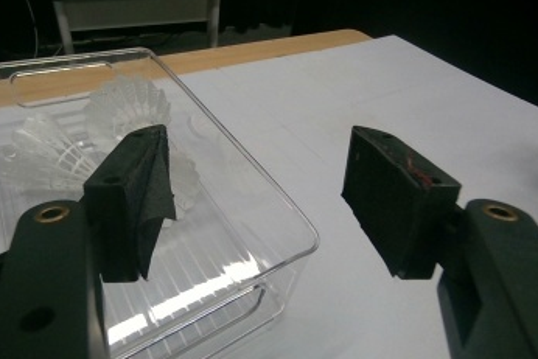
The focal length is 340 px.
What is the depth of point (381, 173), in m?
0.09
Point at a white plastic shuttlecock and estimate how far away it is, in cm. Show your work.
Pixel: (42, 162)
Endpoints: (21, 187), (70, 138)
Span in pixels = √((70 − 21)² + (187 − 138)²) = 69 px
Actual span ≈ 4.9 cm
Depth = focal length × actual span / span in pixels = 340 × 4.9 / 69 = 24.1 cm
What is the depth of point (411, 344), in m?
0.22
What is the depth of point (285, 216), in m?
0.20
